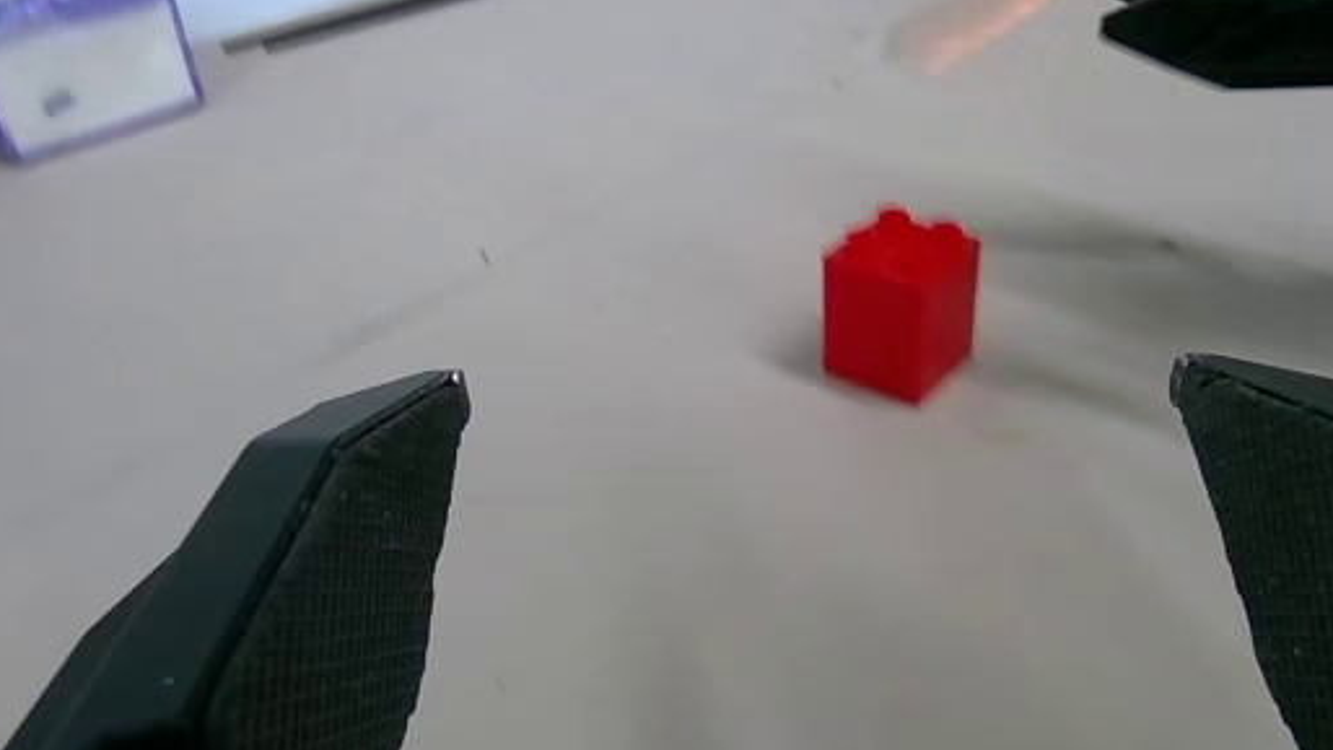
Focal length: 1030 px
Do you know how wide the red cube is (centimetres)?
Approx. 4.0cm.
